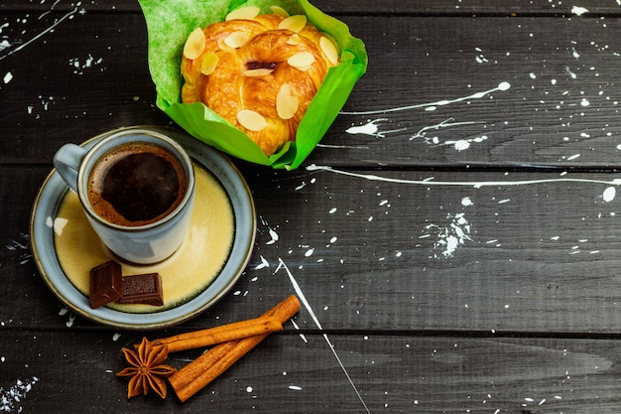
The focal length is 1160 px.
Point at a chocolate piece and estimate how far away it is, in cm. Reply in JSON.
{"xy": [105, 284], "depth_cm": 63.6}
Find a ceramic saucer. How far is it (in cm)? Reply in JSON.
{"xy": [179, 271], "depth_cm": 65.8}
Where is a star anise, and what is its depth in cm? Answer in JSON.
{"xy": [147, 368], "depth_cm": 64.7}
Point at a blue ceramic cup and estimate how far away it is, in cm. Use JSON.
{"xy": [128, 195], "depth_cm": 62.8}
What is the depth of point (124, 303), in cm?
64.4
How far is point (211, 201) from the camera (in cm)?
67.5
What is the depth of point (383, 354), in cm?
66.6
